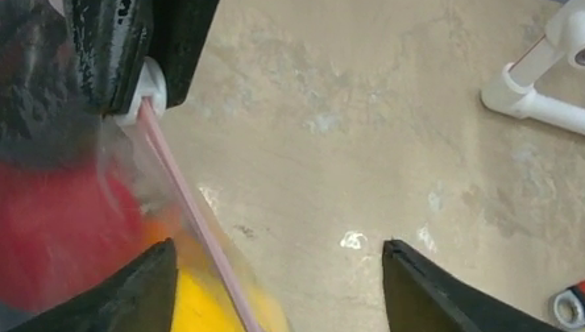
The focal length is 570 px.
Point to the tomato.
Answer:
[48, 219]

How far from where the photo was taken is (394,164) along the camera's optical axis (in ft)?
1.709

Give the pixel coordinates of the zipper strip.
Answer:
(228, 278)

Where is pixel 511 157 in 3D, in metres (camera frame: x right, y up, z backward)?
(0.214, 0.009, -0.560)

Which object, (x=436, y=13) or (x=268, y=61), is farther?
(x=436, y=13)

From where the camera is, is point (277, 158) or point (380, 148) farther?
point (380, 148)

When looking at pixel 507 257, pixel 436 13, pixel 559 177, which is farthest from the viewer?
pixel 436 13

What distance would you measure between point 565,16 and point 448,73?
0.485 ft

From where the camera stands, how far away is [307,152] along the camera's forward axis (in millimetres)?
501

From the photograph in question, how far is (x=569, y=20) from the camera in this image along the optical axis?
1.445ft

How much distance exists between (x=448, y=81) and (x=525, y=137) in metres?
0.095

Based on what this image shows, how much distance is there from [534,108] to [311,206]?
252 millimetres

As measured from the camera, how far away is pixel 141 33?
11.3 centimetres

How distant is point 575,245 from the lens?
53.9 centimetres

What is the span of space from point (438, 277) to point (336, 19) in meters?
0.497

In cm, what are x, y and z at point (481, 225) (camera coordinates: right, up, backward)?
(17.0, -5.3, -52.0)

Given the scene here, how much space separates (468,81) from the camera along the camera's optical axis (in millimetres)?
584

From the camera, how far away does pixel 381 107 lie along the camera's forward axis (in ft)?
1.775

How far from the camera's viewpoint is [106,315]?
0.084 metres
